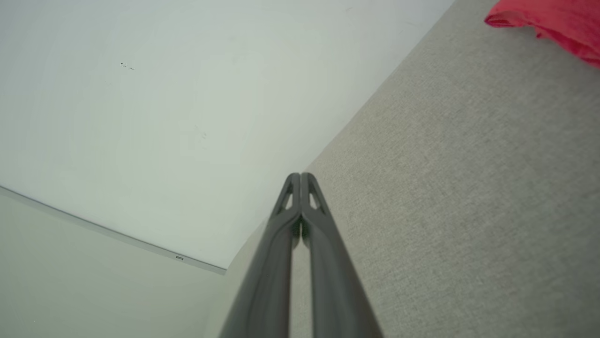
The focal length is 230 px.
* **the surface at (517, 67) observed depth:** 180 mm
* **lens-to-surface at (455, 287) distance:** 149 mm
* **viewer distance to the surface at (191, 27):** 533 mm
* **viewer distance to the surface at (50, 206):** 934 mm
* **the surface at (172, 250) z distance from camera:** 1082 mm
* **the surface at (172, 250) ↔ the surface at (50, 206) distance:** 536 mm
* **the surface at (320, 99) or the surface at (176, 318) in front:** The surface at (320, 99)
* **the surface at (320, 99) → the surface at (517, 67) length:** 463 mm
